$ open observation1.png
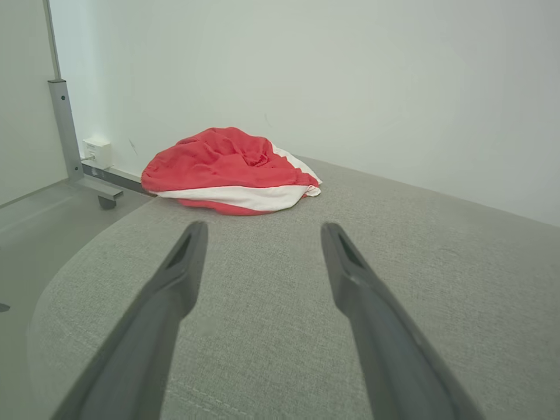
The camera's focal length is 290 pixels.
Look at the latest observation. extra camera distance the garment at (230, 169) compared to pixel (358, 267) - 30.3 cm.
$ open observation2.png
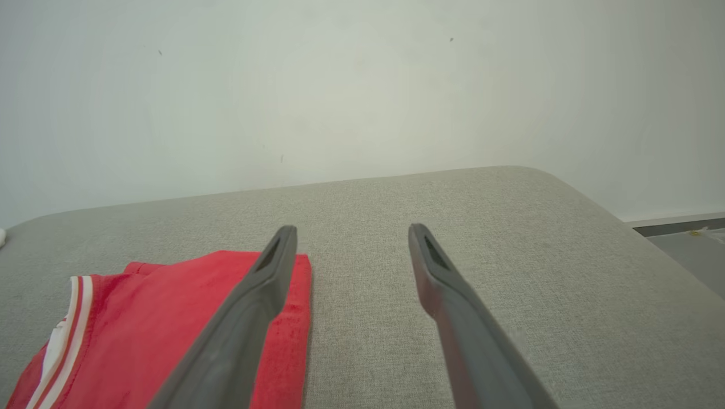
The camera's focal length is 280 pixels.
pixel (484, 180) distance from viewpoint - 44.7 cm.
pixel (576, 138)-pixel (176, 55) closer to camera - Pixel (176, 55).
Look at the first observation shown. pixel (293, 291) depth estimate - 26.1 cm.
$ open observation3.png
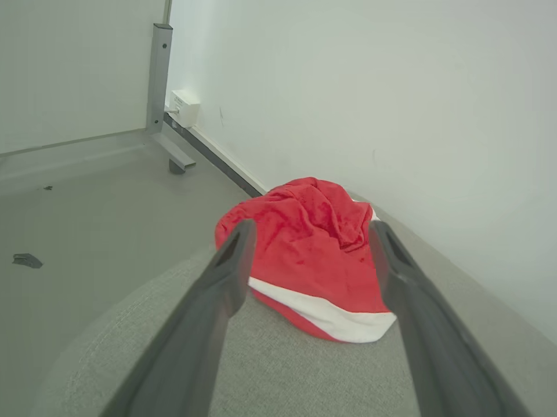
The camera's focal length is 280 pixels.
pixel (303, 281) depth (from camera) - 27.8 cm.
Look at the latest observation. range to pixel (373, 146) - 64.5 cm.
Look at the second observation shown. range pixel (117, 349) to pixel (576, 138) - 86.9 cm.
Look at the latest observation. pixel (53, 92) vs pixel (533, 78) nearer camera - Pixel (533, 78).
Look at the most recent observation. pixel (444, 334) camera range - 5.9 cm.
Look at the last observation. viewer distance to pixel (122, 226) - 71.1 cm.
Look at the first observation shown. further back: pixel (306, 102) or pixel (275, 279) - Pixel (306, 102).
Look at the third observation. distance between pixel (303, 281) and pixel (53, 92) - 70.2 cm.
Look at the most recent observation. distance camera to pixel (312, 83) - 68.7 cm.
